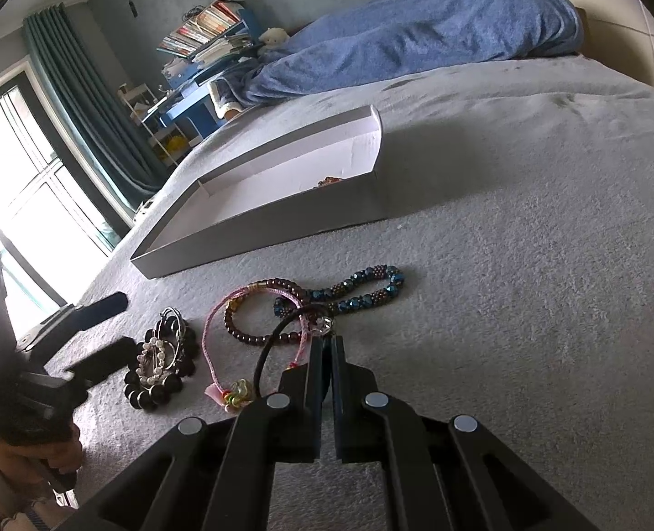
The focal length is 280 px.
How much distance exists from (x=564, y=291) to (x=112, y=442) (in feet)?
1.008

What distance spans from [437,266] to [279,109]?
0.914m

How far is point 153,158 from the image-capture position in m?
1.798

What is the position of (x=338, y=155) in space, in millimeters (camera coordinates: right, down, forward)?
(13, -124, 300)

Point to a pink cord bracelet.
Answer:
[211,340]

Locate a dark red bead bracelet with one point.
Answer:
(254, 308)

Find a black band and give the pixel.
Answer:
[266,349]

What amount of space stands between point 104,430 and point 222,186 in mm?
366

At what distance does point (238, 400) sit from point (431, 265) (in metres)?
0.124

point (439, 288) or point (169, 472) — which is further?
point (439, 288)

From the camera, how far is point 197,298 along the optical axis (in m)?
0.221

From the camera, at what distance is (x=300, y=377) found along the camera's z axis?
89 millimetres

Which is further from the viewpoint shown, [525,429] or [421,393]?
[421,393]

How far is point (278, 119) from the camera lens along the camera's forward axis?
68.8 centimetres

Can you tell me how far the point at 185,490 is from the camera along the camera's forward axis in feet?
0.136

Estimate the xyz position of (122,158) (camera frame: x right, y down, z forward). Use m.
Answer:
(-1.489, -0.805, 1.551)

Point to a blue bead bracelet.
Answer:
[355, 292]

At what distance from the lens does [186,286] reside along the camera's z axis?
0.243 metres

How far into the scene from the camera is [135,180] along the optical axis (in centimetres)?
164.7

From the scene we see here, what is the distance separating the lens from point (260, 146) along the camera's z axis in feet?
1.165

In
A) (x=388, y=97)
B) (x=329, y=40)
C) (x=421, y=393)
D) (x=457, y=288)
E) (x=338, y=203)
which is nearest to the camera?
(x=421, y=393)
